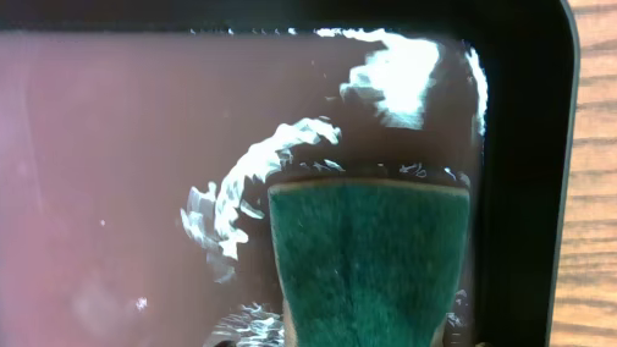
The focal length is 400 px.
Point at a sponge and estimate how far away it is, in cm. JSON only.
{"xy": [370, 232], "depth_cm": 9.8}
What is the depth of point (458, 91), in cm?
12.1
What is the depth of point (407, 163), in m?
0.126
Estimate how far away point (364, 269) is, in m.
0.098
